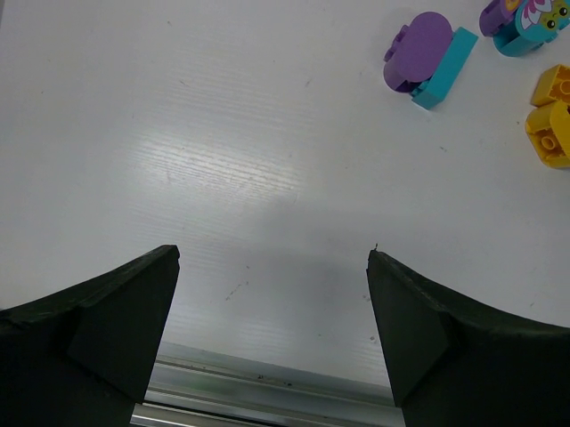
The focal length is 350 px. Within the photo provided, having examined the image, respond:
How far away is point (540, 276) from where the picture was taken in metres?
0.340

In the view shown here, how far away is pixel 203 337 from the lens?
1.099 ft

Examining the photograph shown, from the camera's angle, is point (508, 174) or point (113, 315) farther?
point (508, 174)

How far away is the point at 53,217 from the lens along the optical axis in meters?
0.327

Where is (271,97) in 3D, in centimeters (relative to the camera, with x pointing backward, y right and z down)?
(-32.8, -1.3, -11.2)

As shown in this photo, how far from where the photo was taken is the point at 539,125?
31.7 cm

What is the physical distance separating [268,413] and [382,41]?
1.235 ft

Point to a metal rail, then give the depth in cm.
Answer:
(268, 390), 34.1 cm

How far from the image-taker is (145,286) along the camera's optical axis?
117 mm

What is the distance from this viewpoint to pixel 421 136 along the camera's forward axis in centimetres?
33.2

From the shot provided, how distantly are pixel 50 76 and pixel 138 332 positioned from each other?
1.048 feet

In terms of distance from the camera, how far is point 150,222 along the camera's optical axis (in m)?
0.329

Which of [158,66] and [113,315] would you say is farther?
[158,66]

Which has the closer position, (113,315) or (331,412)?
(113,315)

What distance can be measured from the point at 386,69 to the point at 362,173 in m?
0.098

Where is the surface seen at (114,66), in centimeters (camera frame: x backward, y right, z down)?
(-32.3, -15.9, -14.0)

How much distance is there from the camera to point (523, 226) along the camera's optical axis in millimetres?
338

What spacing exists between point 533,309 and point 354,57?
0.301 metres
